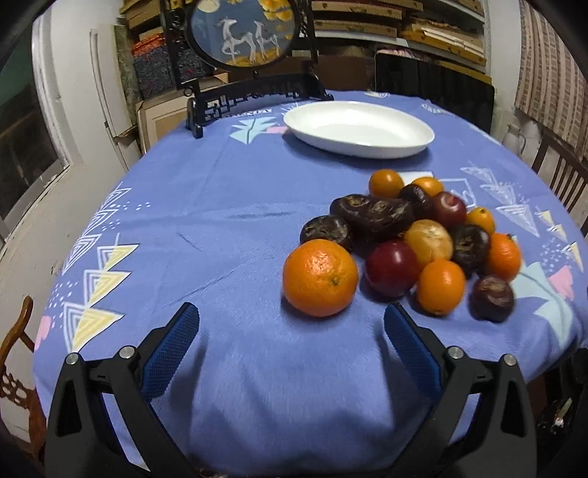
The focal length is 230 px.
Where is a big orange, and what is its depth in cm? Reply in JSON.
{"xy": [321, 277], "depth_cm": 12.1}
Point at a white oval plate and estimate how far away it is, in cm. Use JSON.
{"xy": [358, 128], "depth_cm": 36.8}
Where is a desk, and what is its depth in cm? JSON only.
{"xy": [228, 205], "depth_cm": 23.2}
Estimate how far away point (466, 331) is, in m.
0.113
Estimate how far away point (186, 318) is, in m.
0.096
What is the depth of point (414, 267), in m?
0.129
